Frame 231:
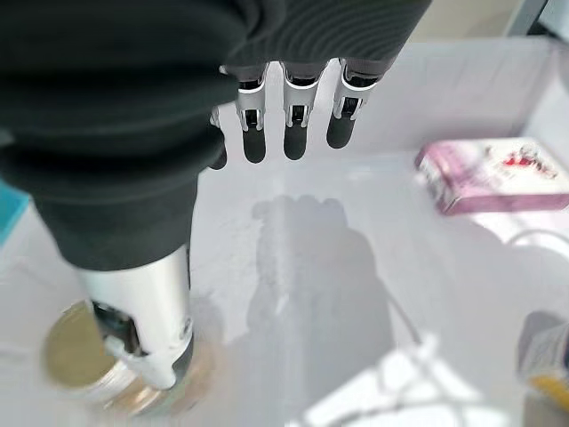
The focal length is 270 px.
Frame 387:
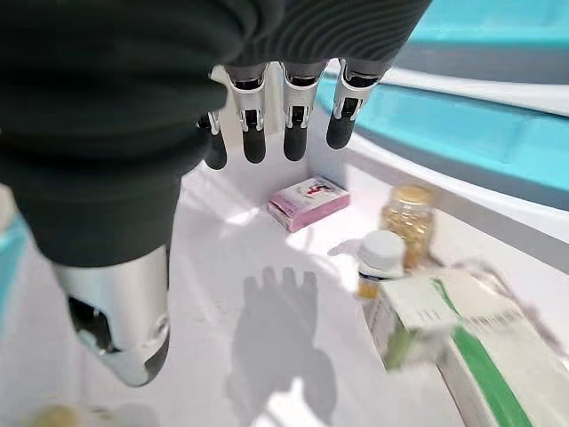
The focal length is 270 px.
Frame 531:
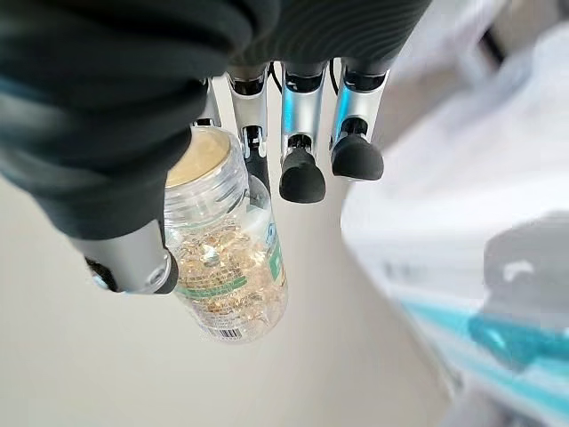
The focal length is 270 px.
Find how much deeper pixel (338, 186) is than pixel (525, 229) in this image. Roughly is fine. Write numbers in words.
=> Forty-six centimetres
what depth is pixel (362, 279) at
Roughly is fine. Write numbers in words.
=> Sixty-nine centimetres
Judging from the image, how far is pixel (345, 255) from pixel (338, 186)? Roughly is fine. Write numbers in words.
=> Seventeen centimetres
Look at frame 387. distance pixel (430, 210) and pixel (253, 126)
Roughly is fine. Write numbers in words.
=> Twenty-three centimetres
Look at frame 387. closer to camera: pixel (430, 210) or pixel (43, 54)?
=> Pixel (43, 54)
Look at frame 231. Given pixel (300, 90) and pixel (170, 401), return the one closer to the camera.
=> Pixel (300, 90)
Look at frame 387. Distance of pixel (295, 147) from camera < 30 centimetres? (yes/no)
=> Yes
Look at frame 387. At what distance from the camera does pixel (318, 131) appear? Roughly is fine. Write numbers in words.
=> Thirty-eight centimetres
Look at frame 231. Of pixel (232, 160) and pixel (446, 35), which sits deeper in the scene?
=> Pixel (446, 35)
